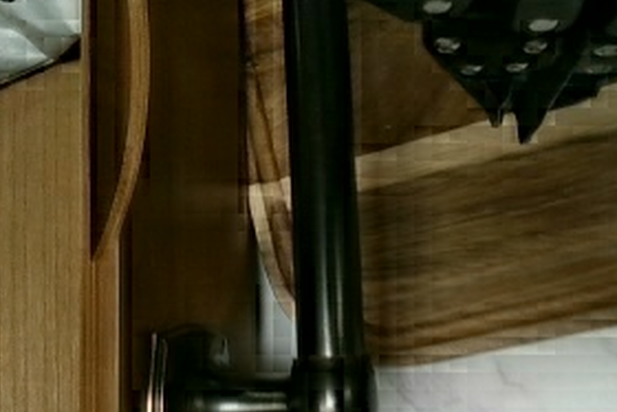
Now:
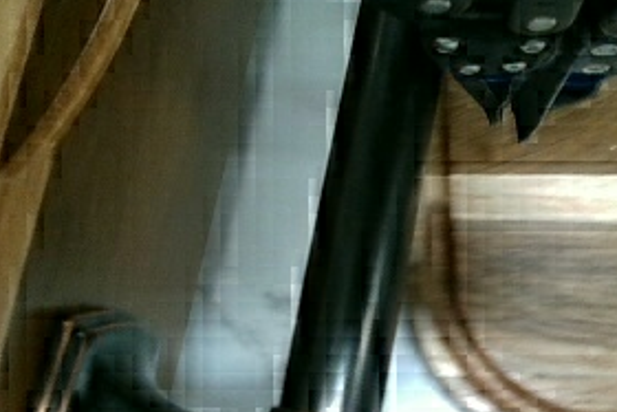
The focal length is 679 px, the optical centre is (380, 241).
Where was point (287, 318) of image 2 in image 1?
hidden
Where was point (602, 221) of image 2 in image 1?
[389, 184]
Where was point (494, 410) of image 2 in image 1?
hidden
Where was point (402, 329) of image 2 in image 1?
[273, 297]
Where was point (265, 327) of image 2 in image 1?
hidden
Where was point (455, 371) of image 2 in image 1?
hidden
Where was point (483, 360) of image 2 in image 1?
hidden
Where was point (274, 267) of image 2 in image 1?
hidden
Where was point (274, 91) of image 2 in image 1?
hidden
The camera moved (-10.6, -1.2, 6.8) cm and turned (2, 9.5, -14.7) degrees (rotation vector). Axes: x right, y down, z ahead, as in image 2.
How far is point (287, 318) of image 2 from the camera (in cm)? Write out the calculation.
Same point in image 1: hidden, so can't triangulate
Estimated depth ≈ 22.3 cm
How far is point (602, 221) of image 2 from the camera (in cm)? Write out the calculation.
Same point in image 1: (389, 184)
Lens distortion: small
With the camera's turn undone = (389, 184) rotated by (-2, -9.5, 14.7) degrees = (288, 197)
Shift in x = 288 - 602 = -314 px
Pixels from centre = 288 - 380 = -92 px
Depth = (focal length · move right - pixels from centre · move ahead) / shift = (679 · (-10.6) - (-92) · 6.8) / (-314) = (-7197.4 - (-625.6)) / (-314) = -6571.8 / (-314) = 20.9 cm
